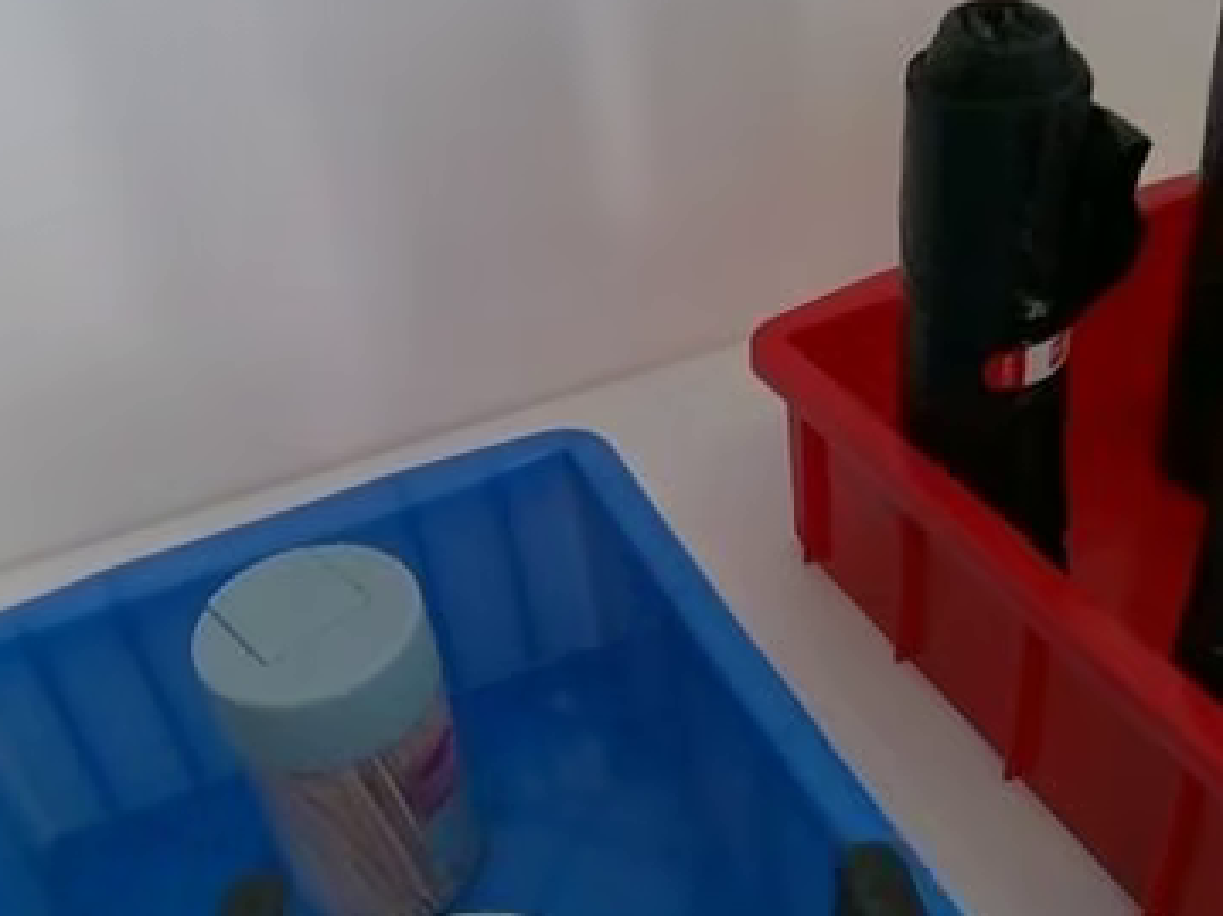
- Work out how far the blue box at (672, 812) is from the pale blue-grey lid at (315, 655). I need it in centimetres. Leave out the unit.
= 10.3
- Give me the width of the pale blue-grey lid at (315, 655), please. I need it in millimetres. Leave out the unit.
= 45
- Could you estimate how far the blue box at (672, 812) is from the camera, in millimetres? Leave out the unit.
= 316
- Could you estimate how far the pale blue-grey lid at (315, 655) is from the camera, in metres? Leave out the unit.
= 0.262
